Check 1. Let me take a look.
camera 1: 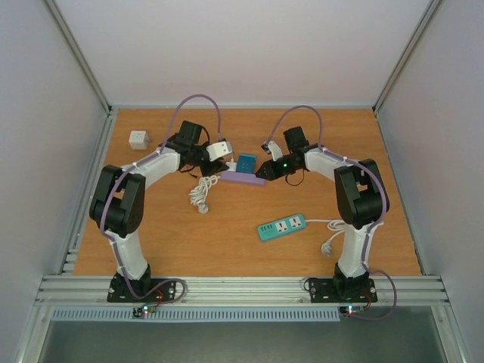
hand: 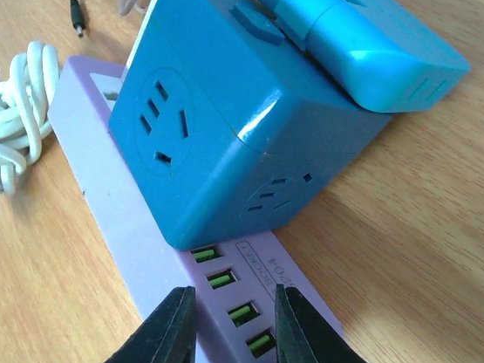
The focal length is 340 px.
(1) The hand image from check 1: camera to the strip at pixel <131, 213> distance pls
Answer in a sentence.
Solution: The strip at pixel <131, 213> is at a depth of 11.4 centimetres.
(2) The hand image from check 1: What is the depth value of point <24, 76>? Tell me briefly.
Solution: Point <24, 76> sits 20.4 centimetres from the camera.
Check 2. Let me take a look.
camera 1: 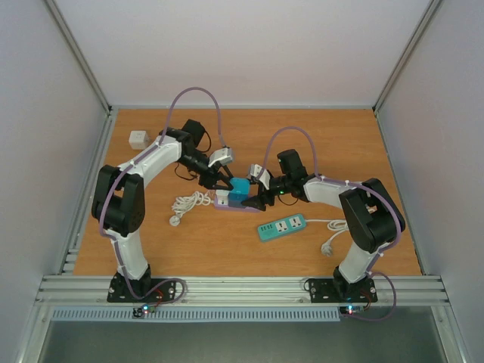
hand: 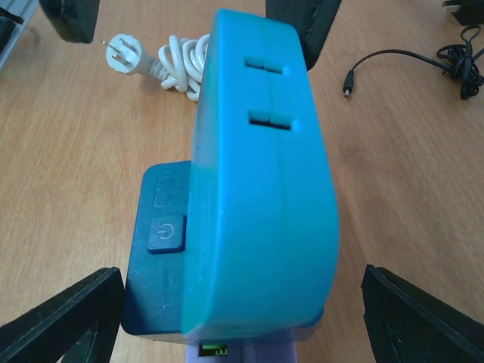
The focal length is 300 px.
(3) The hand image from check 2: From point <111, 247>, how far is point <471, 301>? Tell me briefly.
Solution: Point <111, 247> and point <471, 301> sit about 21.3 centimetres from each other.
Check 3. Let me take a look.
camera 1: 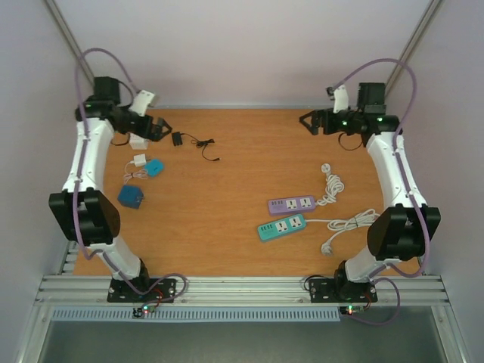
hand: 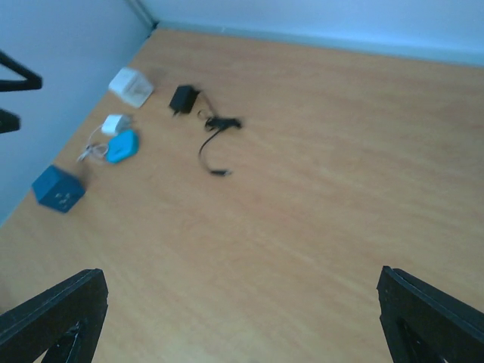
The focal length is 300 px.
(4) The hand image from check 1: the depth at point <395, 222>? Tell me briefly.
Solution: The z-distance from the camera to point <395, 222> is 12.3 centimetres.
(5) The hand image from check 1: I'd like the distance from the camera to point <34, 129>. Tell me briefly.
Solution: Point <34, 129> sits 21.4 centimetres from the camera.
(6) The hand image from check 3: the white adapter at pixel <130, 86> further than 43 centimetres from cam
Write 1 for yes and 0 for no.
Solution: 1
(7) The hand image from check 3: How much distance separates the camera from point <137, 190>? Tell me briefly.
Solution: The picture puts point <137, 190> at a depth of 52.0 centimetres.
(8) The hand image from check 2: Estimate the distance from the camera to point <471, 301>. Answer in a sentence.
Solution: Relative to the camera, point <471, 301> sits at a depth of 15.7 centimetres.
